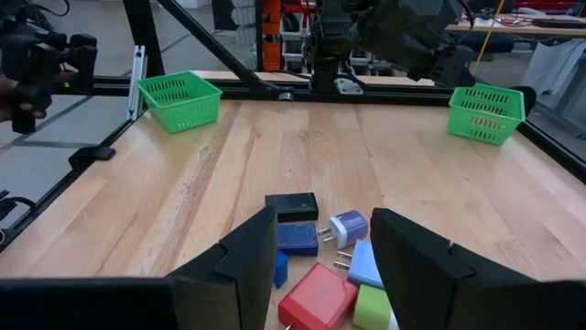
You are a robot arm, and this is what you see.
Query: What's the camera depth reading for the black rectangle at (291, 205)? In centimeters, please.
Result: 35 centimetres
Query: When you look at this picture and think about how far things are from the camera, which would you say is nearer, the spot at pixel (262, 251) or the spot at pixel (43, 262)?
Result: The spot at pixel (262, 251)
Query: Okay, how far behind the light-blue block at (366, 264) does the spot at pixel (94, 199) sit? In centimeters, please.
Result: 10 centimetres
Query: Is the spot at pixel (546, 263) at a shallower depth than the spot at pixel (338, 295)? Reply YES or NO.
Result: NO
Query: How far away from the viewer does the spot at pixel (77, 235) sit? In centimeters, please.
Result: 32 centimetres
Query: depth of the spot at pixel (160, 210)
In centimeters, please.
Result: 36 centimetres
